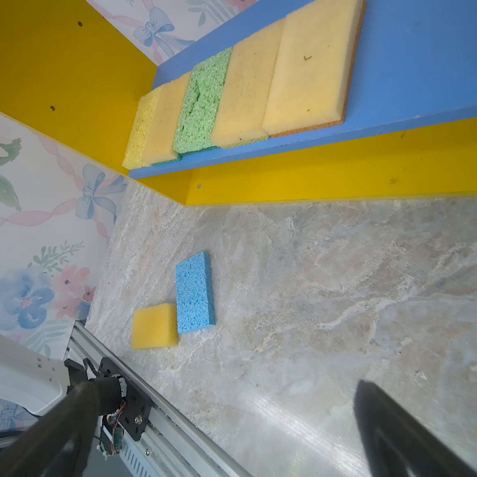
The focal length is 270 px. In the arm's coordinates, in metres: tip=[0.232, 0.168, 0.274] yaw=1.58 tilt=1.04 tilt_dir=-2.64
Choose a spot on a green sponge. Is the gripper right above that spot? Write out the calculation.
Green sponge: at (207, 78)
Where the gripper would land: (382, 372)
Error right in the picture: about -0.097 m
Error up in the picture: about 0.319 m
Picture right, in the arm's axes = (cos(yaw), sin(yaw)) = (cos(1.58), sin(1.58)) = (-0.009, 1.000)
Picture up, in the arm's axes = (-sin(yaw), cos(yaw)) = (-1.000, -0.009)
Move = error right * picture right + error up * picture up = -0.097 * (-0.009, 1.000) + 0.319 * (-1.000, -0.009) = (-0.318, -0.100) m
Target = tip + move = (0.232, 0.168) + (-0.318, -0.100) = (-0.086, 0.068) m
Length of the move = sqrt((-0.318)^2 + (-0.100)^2) = 0.333 m
Lined up (within 0.02 m)? 0.333 >= 0.02, so no
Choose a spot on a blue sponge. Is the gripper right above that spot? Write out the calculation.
Blue sponge: at (194, 270)
Where the gripper would land: (382, 372)
Error right in the picture: about -0.268 m
Error up in the picture: about 0.155 m
Picture right, in the arm's axes = (cos(yaw), sin(yaw)) = (cos(1.58), sin(1.58)) = (-0.009, 1.000)
Picture up, in the arm's axes = (-sin(yaw), cos(yaw)) = (-1.000, -0.009)
Move = error right * picture right + error up * picture up = -0.268 * (-0.009, 1.000) + 0.155 * (-1.000, -0.009) = (-0.153, -0.269) m
Target = tip + move = (0.232, 0.168) + (-0.153, -0.269) = (0.079, -0.101) m
Length of the move = sqrt((-0.153)^2 + (-0.269)^2) = 0.309 m
Lined up (within 0.02 m)? 0.309 >= 0.02, so no
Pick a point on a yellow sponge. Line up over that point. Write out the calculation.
Yellow sponge: at (153, 320)
Where the gripper would land: (382, 372)
Error right in the picture: about -0.364 m
Error up in the picture: about 0.081 m
Picture right, in the arm's axes = (cos(yaw), sin(yaw)) = (cos(1.58), sin(1.58)) = (-0.009, 1.000)
Picture up, in the arm's axes = (-sin(yaw), cos(yaw)) = (-1.000, -0.009)
Move = error right * picture right + error up * picture up = -0.364 * (-0.009, 1.000) + 0.081 * (-1.000, -0.009) = (-0.078, -0.365) m
Target = tip + move = (0.232, 0.168) + (-0.078, -0.365) = (0.154, -0.197) m
Length of the move = sqrt((-0.078)^2 + (-0.365)^2) = 0.373 m
Already lined up (within 0.02 m)? 0.373 >= 0.02, so no
